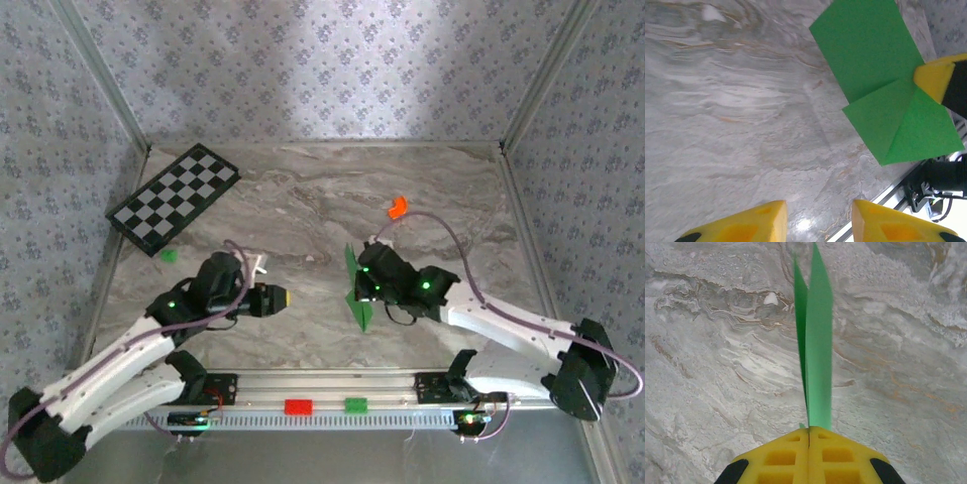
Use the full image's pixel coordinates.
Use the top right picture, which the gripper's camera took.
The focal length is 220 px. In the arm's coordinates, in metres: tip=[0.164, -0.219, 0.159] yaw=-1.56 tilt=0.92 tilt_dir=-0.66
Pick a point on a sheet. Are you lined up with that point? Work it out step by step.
Sheet: pixel (873, 60)
Going straight down, the gripper lands at: (722, 193)
Gap right in the picture ≈ 0.107 m
Gap up in the picture ≈ 0.133 m
Picture right, in the arm's axes = (cos(yaw), sin(yaw)) = (cos(-1.56), sin(-1.56)) = (0.011, -1.000)
Picture up, in the arm's axes = (-sin(yaw), cos(yaw)) = (1.000, 0.011)
Move = gap right · picture right + gap up · picture up = 0.107 · (0.011, -1.000) + 0.133 · (1.000, 0.011) = (0.134, -0.106) m
New position = tip + move = (0.164, -0.219) + (0.134, -0.106) = (0.298, -0.325) m
Length of the move = √(0.134² + (-0.106)²) = 0.171 m
Lined up (within 0.02 m)? 0.171 ≥ 0.02, so no
